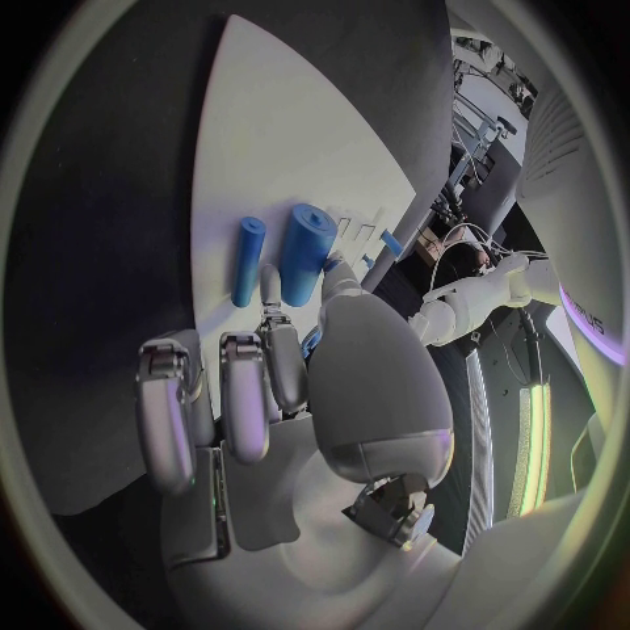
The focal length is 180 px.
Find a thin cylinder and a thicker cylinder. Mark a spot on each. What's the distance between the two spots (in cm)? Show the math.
Thin cylinder: at (250, 260), depth ~ 9.5 cm
Thicker cylinder: at (306, 253), depth ~ 10.9 cm
Difference in the image plane ~ 3.2 cm
Depth difference = 10.9 - 9.5 = 1.4 cm
Straight-line distance = sqrt(difference in the image plane**2 + depth difference**2) = sqrt(3.2**2 + 1.4**2) = 3.5 cm
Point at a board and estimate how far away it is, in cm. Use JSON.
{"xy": [261, 146], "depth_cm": 6.8}
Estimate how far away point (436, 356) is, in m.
1.77
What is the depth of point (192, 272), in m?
0.08
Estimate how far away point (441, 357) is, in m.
1.84
